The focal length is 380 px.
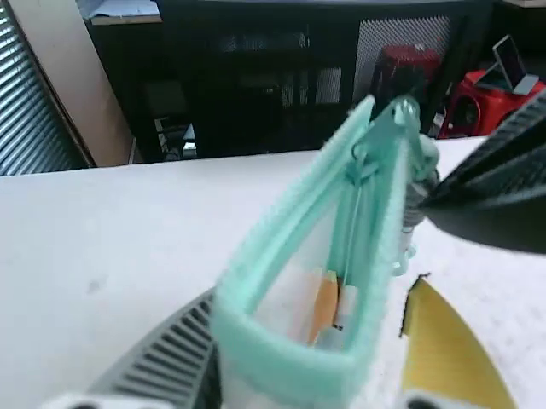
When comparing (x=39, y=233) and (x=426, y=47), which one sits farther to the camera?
(x=426, y=47)

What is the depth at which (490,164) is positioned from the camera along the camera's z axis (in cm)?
12.8

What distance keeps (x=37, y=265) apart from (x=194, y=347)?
0.374 m

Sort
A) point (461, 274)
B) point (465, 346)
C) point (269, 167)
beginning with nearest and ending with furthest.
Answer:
1. point (465, 346)
2. point (461, 274)
3. point (269, 167)

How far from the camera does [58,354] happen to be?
309 mm

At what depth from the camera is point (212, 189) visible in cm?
45.7

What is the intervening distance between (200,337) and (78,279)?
32.6 cm

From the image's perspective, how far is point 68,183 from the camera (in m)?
0.504

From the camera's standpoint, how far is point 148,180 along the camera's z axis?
488 mm

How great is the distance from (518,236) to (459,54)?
608 mm

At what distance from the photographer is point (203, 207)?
0.434 metres

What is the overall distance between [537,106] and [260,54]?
514 mm

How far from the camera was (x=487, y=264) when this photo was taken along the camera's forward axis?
33.3 centimetres

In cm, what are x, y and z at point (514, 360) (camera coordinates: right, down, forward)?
(16.8, 10.7, 26.8)

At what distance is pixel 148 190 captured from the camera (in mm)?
470

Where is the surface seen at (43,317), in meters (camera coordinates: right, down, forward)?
(-0.202, 0.097, 0.340)

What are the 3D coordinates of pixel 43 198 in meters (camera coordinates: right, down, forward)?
(-0.288, -0.011, 0.485)

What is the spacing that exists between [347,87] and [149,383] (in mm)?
617

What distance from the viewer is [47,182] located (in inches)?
20.19

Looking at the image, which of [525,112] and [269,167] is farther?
[269,167]

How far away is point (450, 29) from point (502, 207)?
58.9 centimetres

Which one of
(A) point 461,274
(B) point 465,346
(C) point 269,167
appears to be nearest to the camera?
(B) point 465,346

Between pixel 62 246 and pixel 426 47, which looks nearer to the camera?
pixel 62 246
